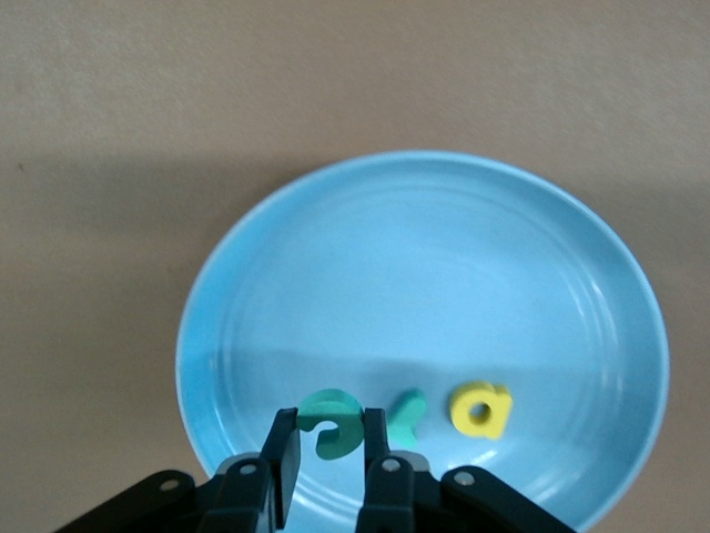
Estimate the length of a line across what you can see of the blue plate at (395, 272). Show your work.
Real size ≈ 18.5 cm
Edge pixels: (192, 292), (668, 364)
Size in pixels = √((668 − 192)² + (364 − 292)²) = 481 px
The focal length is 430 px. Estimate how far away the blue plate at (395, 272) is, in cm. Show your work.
Distance from the camera = focal length × real size / size in pixels = 430 × 18.5 / 481 = 16.5 cm
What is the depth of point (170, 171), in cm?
17.8
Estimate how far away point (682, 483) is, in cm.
20.7
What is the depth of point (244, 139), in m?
0.173
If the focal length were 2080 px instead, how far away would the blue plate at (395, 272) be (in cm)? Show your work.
Distance from the camera = focal length × real size / size in pixels = 2080 × 18.5 / 481 = 80.0 cm
